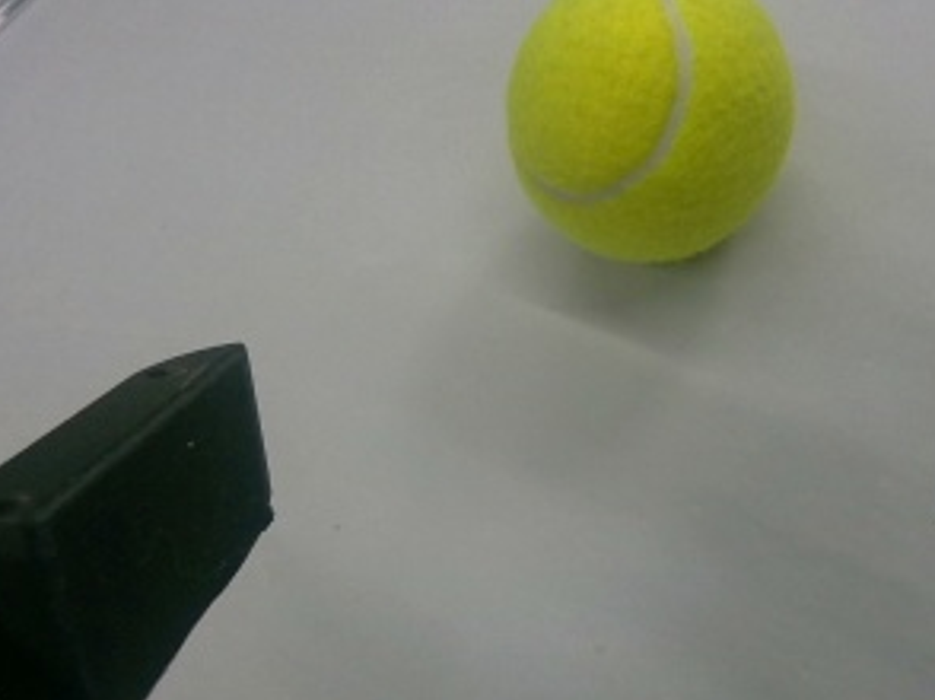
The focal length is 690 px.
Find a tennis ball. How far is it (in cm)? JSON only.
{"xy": [653, 112], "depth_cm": 13.2}
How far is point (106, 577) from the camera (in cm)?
6.1
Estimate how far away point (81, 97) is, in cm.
28.6
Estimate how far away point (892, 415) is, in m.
0.153
